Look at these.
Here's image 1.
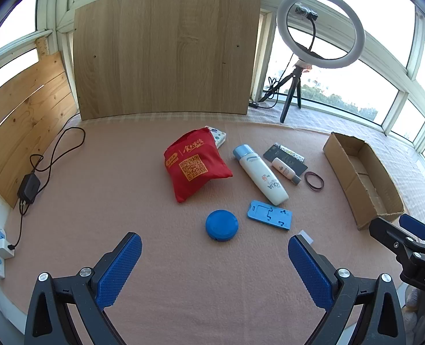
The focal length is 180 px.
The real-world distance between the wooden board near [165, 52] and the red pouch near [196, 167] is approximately 34.5 cm.
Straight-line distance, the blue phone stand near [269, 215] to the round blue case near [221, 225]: 8.5 cm.
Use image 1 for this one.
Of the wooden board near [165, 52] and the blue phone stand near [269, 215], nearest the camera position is the blue phone stand.
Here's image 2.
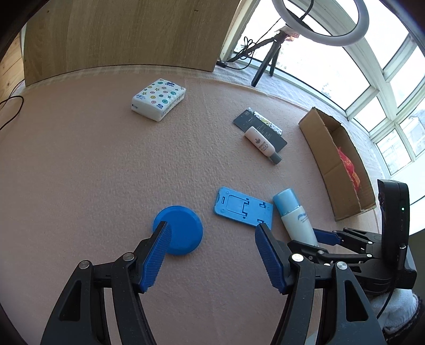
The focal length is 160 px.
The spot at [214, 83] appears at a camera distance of 31.0 cm.
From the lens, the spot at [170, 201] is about 17.2 cm away.
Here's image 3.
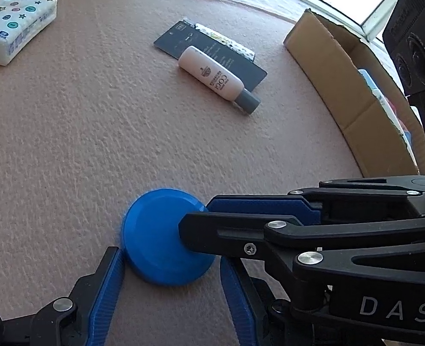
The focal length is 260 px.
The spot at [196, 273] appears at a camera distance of 11.7 cm.
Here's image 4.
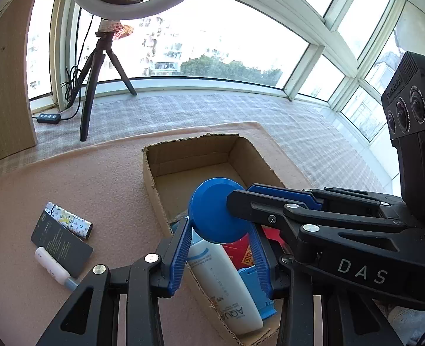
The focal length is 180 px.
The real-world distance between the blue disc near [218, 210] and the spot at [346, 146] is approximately 90.9 cm.
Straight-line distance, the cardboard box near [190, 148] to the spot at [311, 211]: 21.4 cm.
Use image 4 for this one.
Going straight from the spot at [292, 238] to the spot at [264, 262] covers 1.8 cm.
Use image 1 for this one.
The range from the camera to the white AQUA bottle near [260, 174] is 31.4 cm.
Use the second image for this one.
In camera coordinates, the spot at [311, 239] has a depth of 17.7 cm.
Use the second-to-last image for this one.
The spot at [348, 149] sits 26.9 cm from the camera.
